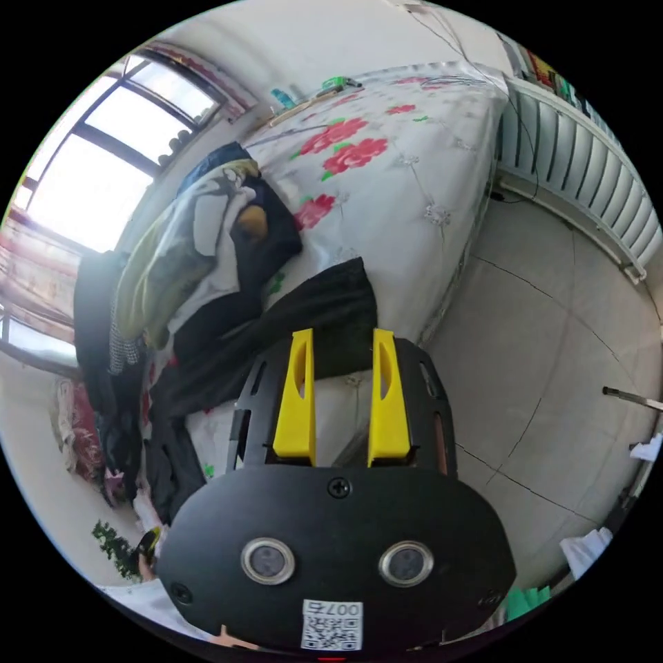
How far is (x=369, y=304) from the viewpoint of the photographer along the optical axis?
205mm

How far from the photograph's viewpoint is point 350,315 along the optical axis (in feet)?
0.675

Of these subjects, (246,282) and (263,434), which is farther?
(246,282)

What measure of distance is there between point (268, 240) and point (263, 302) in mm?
97

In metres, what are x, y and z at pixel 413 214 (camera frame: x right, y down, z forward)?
(0.107, -0.163, 0.215)

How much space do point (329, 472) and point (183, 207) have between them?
1.128 feet

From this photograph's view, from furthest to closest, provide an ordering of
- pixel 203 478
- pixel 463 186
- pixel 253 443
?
pixel 203 478, pixel 463 186, pixel 253 443

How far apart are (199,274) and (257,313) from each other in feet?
0.337

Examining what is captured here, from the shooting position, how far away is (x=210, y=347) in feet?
0.933

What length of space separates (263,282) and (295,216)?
0.476 ft

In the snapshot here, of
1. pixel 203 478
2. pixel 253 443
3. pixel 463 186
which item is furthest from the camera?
pixel 203 478

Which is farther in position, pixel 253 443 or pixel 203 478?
pixel 203 478

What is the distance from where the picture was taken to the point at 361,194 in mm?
256

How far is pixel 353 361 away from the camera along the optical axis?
20.6 cm

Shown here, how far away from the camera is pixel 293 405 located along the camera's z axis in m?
0.074

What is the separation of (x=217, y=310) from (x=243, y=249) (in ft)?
0.327

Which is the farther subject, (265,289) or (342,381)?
(265,289)

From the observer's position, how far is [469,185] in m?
0.206

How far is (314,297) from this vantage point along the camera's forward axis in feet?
0.717

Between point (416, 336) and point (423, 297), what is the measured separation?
0.165ft

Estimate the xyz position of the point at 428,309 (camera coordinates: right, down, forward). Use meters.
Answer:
(0.123, -0.035, 0.230)

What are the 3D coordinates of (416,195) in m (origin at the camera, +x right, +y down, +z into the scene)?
(0.119, -0.202, 0.219)

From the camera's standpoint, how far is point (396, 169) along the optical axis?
0.793ft
